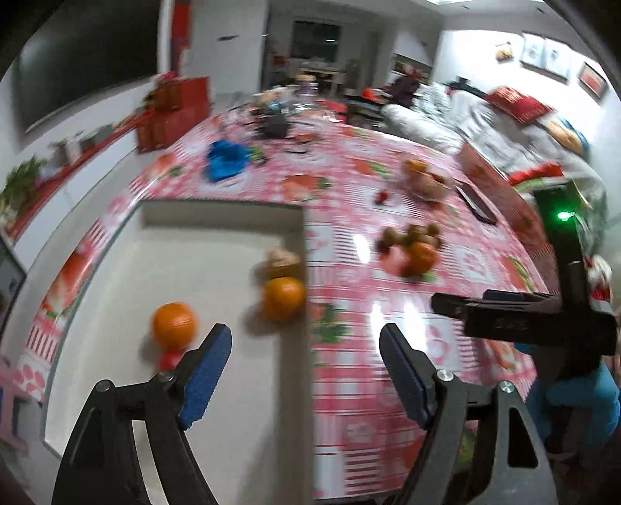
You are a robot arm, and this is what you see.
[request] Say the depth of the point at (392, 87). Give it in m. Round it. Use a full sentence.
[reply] Looking through the camera, the point at (392, 87) is about 2.05 m away.
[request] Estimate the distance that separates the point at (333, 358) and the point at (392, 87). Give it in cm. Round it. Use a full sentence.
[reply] The direct distance between the point at (333, 358) and the point at (392, 87) works out to 300 cm.
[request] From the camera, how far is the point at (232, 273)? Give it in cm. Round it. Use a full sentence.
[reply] The point at (232, 273) appears at a camera distance of 22 cm.
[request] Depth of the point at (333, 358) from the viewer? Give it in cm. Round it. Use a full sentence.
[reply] The z-distance from the camera to the point at (333, 358) is 18 cm.
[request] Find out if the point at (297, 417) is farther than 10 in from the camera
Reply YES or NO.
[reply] NO
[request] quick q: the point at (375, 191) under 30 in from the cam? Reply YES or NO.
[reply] YES
